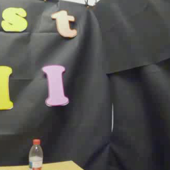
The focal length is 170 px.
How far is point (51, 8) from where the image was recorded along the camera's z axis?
1264 mm

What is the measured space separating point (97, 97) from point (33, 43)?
2.063 ft

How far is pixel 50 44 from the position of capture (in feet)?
3.85

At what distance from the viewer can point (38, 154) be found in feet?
2.11

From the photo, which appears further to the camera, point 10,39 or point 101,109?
point 101,109

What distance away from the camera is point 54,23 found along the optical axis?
48.50 inches

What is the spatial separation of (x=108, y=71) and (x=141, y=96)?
366 mm

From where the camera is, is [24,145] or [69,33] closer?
[24,145]

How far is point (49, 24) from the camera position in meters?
1.21

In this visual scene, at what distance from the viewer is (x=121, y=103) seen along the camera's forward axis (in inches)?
46.48

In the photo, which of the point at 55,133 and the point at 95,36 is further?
the point at 95,36

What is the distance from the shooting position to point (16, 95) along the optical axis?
993mm

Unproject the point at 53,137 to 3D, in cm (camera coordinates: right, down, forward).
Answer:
(-19.6, 40.4, 106.8)

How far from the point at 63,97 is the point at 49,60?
0.31 meters

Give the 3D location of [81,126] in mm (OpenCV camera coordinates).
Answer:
(-12, 326, 1160)

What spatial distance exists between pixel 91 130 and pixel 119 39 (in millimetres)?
778

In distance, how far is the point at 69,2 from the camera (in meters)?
1.36
